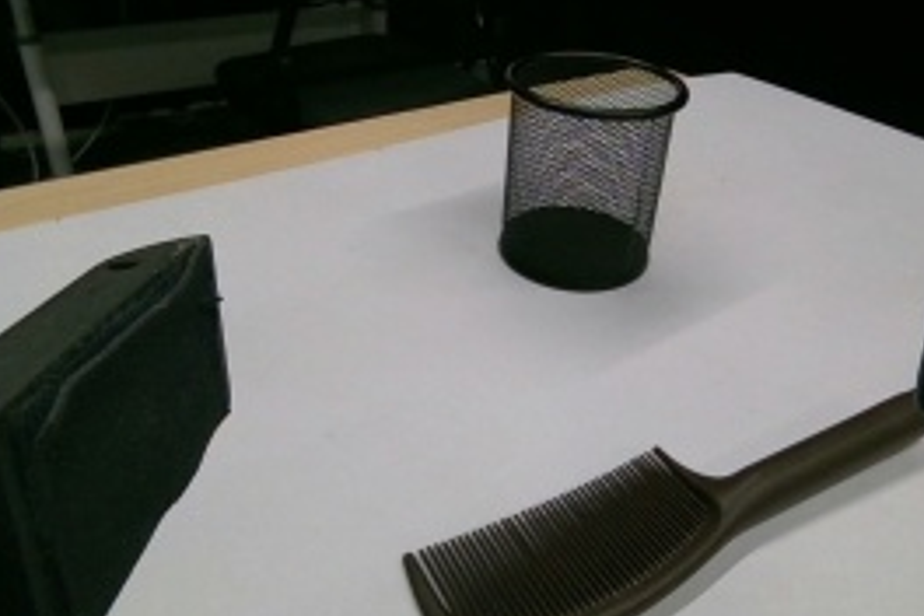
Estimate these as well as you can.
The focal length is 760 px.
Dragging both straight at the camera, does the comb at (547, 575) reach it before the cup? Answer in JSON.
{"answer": "yes"}

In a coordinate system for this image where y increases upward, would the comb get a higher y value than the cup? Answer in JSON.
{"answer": "no"}

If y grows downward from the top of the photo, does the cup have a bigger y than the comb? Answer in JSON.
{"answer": "no"}

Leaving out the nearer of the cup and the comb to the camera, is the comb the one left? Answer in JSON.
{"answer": "no"}

